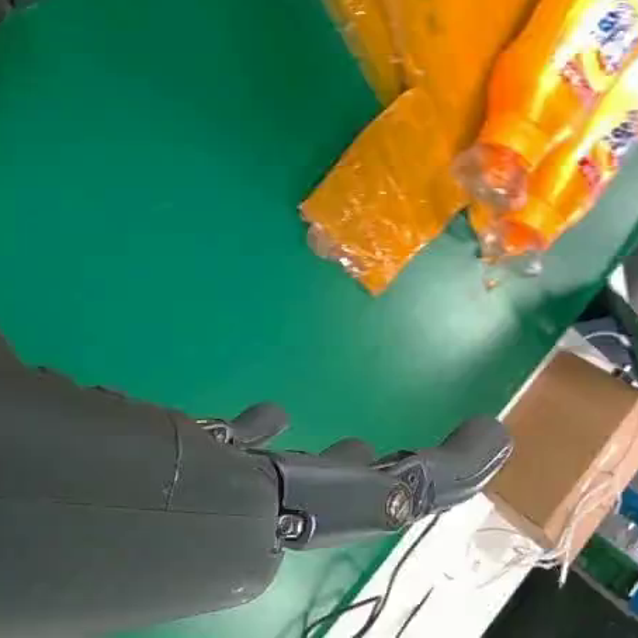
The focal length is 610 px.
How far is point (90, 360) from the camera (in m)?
0.355
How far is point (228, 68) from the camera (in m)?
0.335
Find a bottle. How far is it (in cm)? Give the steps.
Position in the image: (555, 69)
Edge pixels: (517, 39), (601, 96)
Apparent size = sqrt((601 - 517)**2 + (96 - 39)**2) = 102 px
True size ~ 7.5 cm
Depth = focal length * true size / apparent size = 610 * 7.5 / 102 = 44.9 cm
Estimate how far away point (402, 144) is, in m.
0.435
